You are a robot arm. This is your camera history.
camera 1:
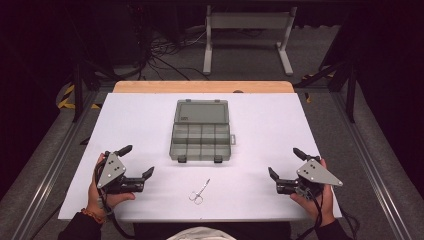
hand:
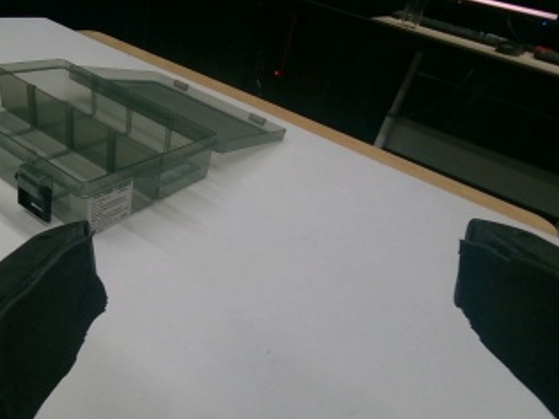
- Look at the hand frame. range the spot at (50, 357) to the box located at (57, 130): 0.294 m
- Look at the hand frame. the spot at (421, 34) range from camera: 1.170 m
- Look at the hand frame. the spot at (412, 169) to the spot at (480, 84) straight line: 1.280 m
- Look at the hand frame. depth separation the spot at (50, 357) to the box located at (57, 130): 0.239 m
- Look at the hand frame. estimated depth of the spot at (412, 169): 0.510 m
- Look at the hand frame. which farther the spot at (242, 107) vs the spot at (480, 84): The spot at (480, 84)
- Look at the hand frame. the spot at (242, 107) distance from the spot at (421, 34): 0.901 m
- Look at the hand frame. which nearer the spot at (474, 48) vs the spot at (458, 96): The spot at (474, 48)
